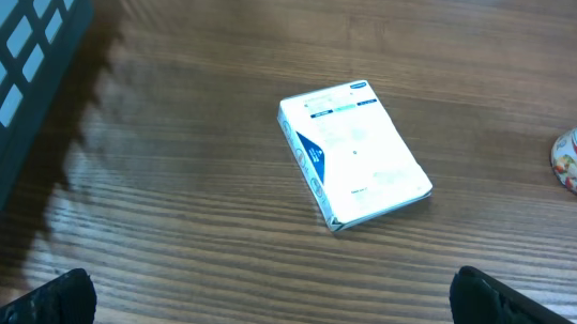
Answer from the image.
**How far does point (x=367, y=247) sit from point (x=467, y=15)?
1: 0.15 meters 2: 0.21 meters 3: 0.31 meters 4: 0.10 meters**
3

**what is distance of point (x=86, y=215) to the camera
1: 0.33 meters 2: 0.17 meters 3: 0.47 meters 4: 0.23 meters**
4

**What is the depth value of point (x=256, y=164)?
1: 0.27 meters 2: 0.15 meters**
1

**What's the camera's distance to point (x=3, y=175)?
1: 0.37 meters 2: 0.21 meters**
2

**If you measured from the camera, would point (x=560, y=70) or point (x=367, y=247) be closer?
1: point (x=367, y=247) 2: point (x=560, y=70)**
1

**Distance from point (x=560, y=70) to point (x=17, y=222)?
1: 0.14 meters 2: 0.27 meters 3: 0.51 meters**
3

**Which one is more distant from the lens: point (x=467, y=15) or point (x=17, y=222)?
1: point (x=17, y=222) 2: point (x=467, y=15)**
2

